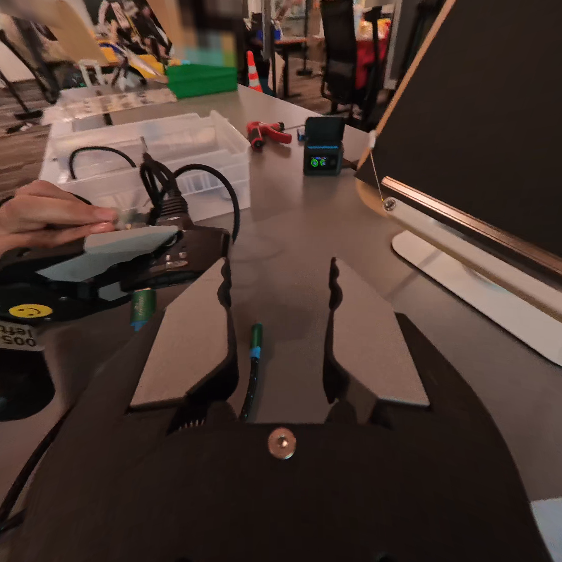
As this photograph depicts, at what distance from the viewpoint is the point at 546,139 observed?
0.17 m

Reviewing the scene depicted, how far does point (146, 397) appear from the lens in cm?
6.2

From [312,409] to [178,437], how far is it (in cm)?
17.6

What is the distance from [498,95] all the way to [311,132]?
1.106ft

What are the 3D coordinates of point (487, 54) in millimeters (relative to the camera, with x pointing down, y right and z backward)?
(-182, 166, -190)

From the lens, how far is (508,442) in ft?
0.60

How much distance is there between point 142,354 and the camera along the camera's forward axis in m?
0.07

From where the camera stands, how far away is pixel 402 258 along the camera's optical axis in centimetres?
31.8

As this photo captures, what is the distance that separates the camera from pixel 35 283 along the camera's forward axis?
0.594 feet

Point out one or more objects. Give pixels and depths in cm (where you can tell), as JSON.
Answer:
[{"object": "lit display", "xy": [324, 150], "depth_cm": 44.4}, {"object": "monitor", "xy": [471, 121], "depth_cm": 19.6}, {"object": "clear plastic organiser box", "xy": [193, 142]}, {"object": "switch", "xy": [194, 252], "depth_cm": 19.0}, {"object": "green plug", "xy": [256, 334], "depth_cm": 23.1}]

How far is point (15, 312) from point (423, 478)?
29.2 cm

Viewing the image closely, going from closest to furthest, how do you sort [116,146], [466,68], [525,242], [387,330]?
[387,330] → [525,242] → [466,68] → [116,146]

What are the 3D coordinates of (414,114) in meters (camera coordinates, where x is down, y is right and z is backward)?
(-0.160, 0.128, -0.227)

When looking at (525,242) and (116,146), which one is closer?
(525,242)

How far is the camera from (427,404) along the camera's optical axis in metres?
0.06

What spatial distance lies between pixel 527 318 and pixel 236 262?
1.096ft

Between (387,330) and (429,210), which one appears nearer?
(387,330)

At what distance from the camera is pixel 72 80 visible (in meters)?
1.37
